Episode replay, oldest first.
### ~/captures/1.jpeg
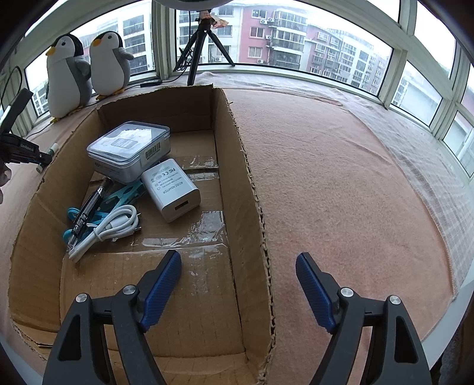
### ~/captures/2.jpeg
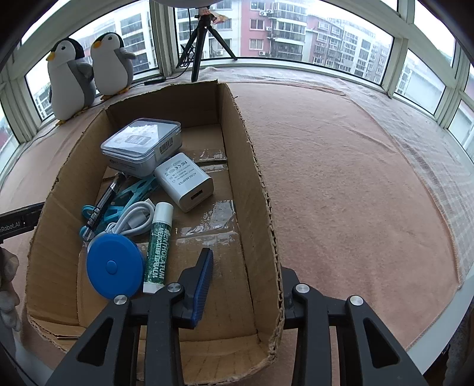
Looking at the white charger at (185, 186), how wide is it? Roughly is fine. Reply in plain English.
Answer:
The white charger at (185, 186) is approximately 36 mm in width.
